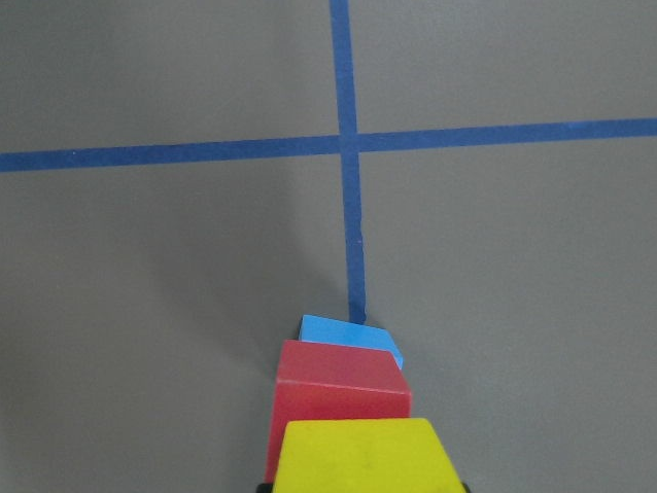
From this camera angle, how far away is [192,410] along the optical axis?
273mm

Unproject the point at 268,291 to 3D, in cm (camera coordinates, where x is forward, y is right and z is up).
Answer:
(26.7, -3.4, -2.5)

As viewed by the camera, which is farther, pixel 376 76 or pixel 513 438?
pixel 513 438

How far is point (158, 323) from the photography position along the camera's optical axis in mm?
267

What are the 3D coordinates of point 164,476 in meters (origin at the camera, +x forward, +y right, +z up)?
(0.277, -0.095, -0.134)

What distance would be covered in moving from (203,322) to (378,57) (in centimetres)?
17.4

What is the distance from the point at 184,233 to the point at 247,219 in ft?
0.115

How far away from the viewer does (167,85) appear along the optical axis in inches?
9.96

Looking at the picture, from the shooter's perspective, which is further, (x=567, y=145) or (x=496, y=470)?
(x=496, y=470)

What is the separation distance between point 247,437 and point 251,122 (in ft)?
0.585

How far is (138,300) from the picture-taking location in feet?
0.869

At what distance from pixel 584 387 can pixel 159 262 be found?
25.5cm

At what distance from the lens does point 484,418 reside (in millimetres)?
280

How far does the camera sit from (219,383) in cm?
27.2

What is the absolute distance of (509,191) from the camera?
0.266 metres

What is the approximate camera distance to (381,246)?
0.267 m

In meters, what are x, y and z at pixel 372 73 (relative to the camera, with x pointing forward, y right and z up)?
(0.256, 0.023, 0.093)

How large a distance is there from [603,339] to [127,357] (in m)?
0.274

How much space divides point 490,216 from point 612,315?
0.307 ft

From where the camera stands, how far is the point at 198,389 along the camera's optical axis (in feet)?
0.892

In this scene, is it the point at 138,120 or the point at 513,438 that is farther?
the point at 513,438
